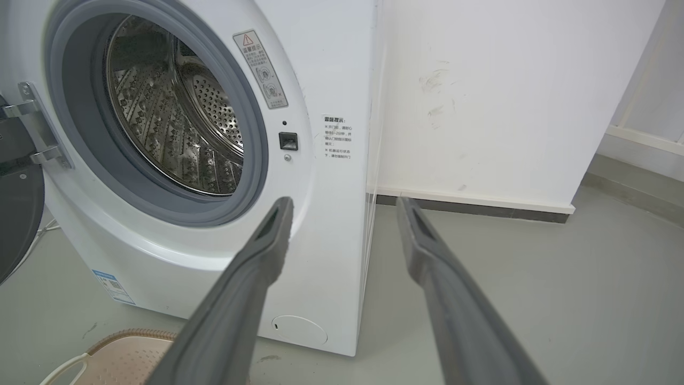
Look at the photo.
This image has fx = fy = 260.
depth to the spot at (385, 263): 0.773 meters
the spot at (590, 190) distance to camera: 1.083 meters
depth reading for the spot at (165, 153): 0.651 meters
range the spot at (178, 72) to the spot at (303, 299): 0.676 meters
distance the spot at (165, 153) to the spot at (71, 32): 0.376 meters
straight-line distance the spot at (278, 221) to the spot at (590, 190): 1.476 meters
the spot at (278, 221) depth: 0.092 meters
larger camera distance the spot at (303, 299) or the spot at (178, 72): the spot at (178, 72)
